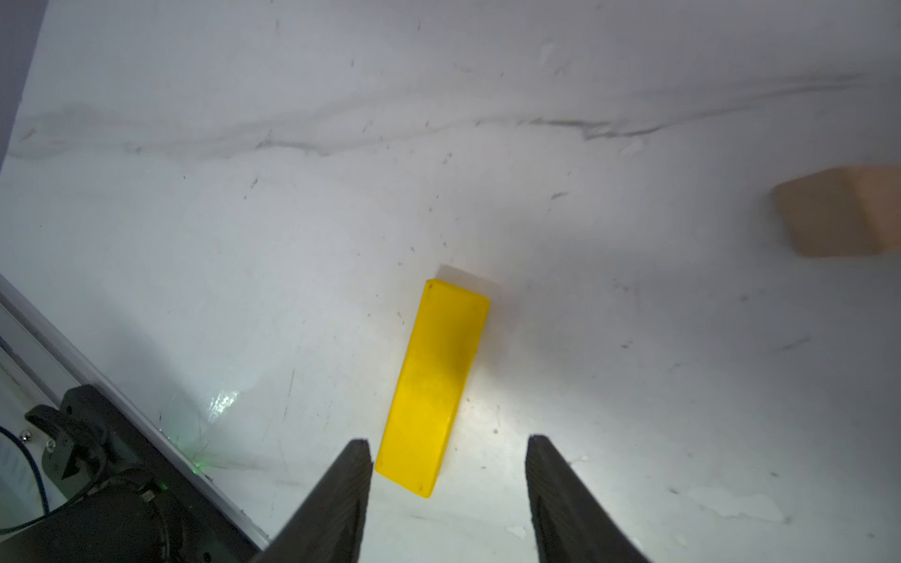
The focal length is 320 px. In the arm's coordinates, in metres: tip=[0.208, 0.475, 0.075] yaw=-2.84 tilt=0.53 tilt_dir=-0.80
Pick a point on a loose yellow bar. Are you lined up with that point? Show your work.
Loose yellow bar: pixel (434, 384)
Going straight down, the gripper lands at: (480, 387)
Error right in the image ≈ -0.019 m
Error up in the image ≈ 0.004 m
Image right, in the arm's axes = (cos(yaw), sin(yaw)) = (cos(-2.84), sin(-2.84)) = (-0.955, -0.297)
Image up, in the arm's axes = (-sin(yaw), cos(yaw)) = (0.297, -0.955)
Move = error right × image right + error up × image up = -0.019 × (-0.955, -0.297) + 0.004 × (0.297, -0.955) = (0.019, 0.002) m
Goal = tip + move = (0.208, 0.475) + (0.019, 0.002) = (0.227, 0.477) m
Length of the move = √(0.019² + 0.002²) = 0.019 m
Lined up (within 0.02 m)? 0.019 < 0.02, so yes
